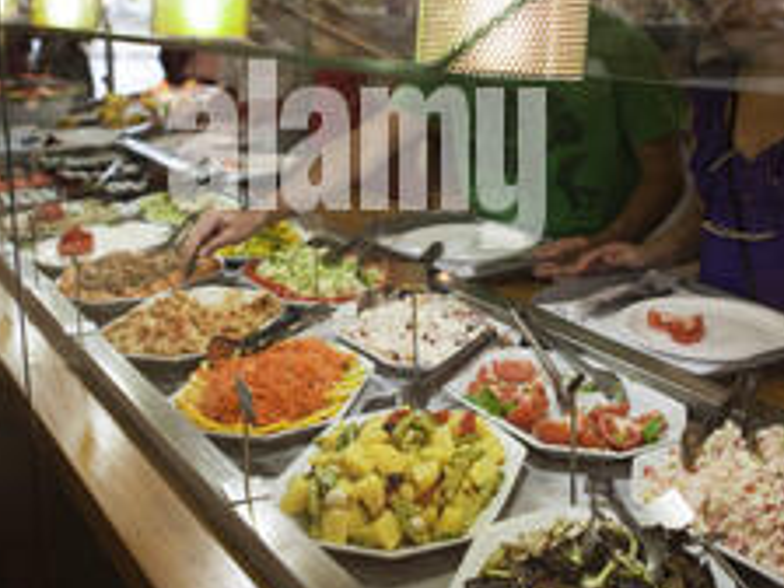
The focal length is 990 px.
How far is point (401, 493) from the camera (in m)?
1.312
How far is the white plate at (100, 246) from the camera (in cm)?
263.3
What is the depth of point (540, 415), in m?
1.487
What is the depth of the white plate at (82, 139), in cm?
366.8
